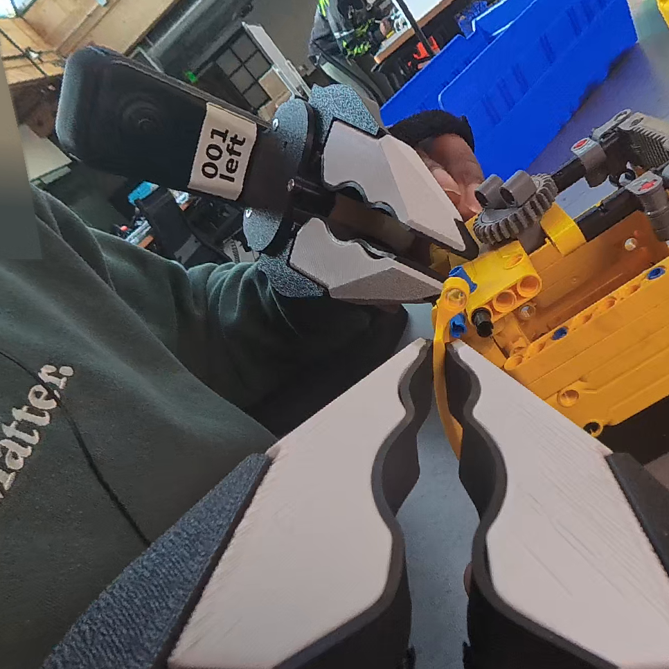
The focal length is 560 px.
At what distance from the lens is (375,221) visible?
0.887ft

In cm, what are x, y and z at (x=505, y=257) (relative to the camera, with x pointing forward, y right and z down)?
(16.8, 5.4, -2.3)

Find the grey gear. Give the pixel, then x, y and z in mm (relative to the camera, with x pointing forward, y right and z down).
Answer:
[508,217], at (167, 54, -34)

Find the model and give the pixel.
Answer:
(631, 282)

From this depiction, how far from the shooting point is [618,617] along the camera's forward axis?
5.9 centimetres

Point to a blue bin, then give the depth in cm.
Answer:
[537, 59], 50.2 cm

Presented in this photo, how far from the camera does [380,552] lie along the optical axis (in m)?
0.074

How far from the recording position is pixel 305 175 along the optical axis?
26.9 cm

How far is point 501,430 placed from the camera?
0.096 metres

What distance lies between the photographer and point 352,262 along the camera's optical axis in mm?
224

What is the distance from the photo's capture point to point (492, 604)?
0.064m

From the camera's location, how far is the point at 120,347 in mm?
385
